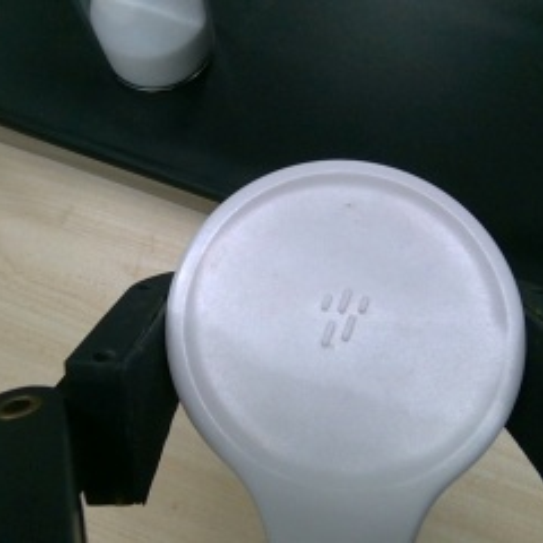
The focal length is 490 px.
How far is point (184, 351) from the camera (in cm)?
7.7
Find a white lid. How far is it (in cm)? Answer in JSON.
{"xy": [345, 317], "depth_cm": 7.6}
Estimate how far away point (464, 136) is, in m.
0.23
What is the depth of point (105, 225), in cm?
23.5
